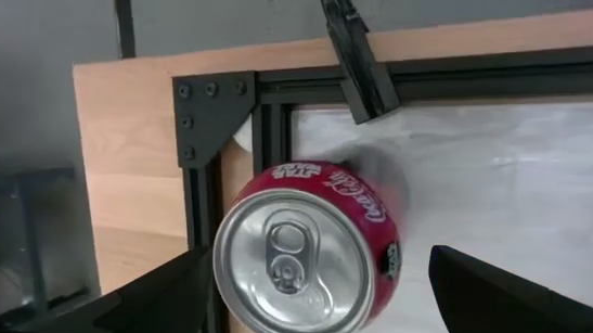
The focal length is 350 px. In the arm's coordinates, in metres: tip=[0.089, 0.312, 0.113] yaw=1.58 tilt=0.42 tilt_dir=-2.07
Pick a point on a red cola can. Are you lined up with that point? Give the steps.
Red cola can: pixel (308, 255)
Spot straight below the gripper: (343, 231)
Gap right in the image ≈ -0.015 m
Gap up in the image ≈ -0.012 m
Image right, in the arm's axes = (cos(yaw), sin(yaw)) = (cos(1.58), sin(1.58)) = (-0.009, 1.000)
Image up, in the arm's axes = (-sin(yaw), cos(yaw)) = (-1.000, -0.009)
Move = gap right × image right + gap up × image up = -0.015 × (-0.009, 1.000) + (-0.012) × (-1.000, -0.009) = (0.012, -0.015) m
New position = tip + move = (0.089, 0.312) + (0.012, -0.015) = (0.101, 0.297) m
Length of the move = √(0.012² + (-0.015)²) = 0.019 m
Lined up (within 0.02 m)? 0.019 < 0.02, so yes
